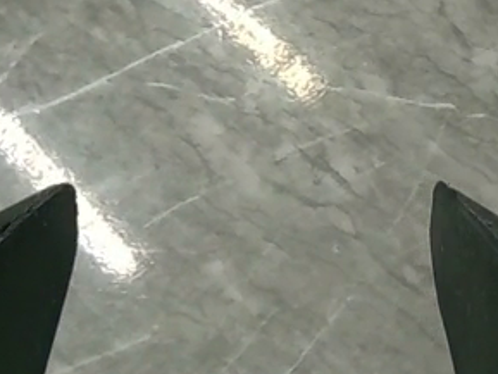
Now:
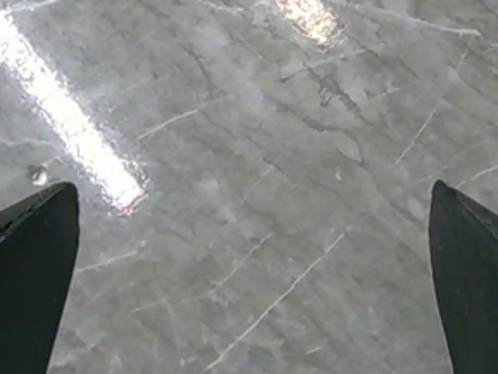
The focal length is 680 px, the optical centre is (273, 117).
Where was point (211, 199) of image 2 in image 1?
[217, 279]
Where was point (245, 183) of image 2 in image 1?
[248, 262]
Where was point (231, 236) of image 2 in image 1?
[239, 314]
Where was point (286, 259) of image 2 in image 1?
[293, 332]
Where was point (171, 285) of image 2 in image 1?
[185, 365]
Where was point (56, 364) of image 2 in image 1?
out of view
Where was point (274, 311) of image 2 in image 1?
out of view
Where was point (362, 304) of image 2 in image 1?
[368, 370]
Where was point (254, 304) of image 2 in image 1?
out of view
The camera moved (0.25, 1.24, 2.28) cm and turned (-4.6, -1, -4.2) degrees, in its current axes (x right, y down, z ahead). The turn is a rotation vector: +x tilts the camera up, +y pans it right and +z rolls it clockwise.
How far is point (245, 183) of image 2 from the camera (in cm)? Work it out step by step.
In image 1: (248, 262)
Lens distortion: small
With the camera's turn undone = (248, 262) rotated by (4.6, 1, 4.2) degrees = (252, 204)
Parallax in y = 204 - 183 = 21 px
Pixels from centre = 204 - 117 = 87 px
Depth = (focal length · move down - pixels from centre · move ahead) / parallax = (680 · 1.24 - 87 · 2.28) / 21 = (843.2 - 198.36) / 21 = 644.84 / 21 = 30.7 cm
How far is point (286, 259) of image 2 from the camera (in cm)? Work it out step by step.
In image 1: (293, 332)
Lens distortion: small
With the camera's turn undone = (293, 332) rotated by (4.6, 1, 4.2) degrees = (291, 275)
Parallax in y = 275 - 259 = 16 px
Pixels from centre = 275 - 117 = 158 px
Depth = (focal length · move down - pixels from centre · move ahead) / parallax = (680 · 1.24 - 158 · 2.28) / 16 = (843.2 - 360.24) / 16 = 482.96 / 16 = 30.2 cm
